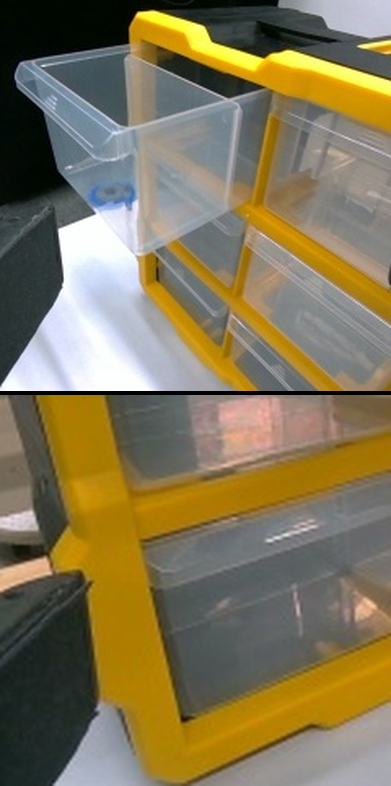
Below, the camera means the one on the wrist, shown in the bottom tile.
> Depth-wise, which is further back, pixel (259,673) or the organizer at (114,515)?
pixel (259,673)
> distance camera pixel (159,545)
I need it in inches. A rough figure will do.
8 inches
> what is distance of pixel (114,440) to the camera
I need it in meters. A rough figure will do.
0.18 meters
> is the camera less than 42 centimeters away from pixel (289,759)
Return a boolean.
true
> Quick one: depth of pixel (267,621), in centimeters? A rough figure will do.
24 centimeters
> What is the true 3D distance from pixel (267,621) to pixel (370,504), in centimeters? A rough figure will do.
6 centimeters
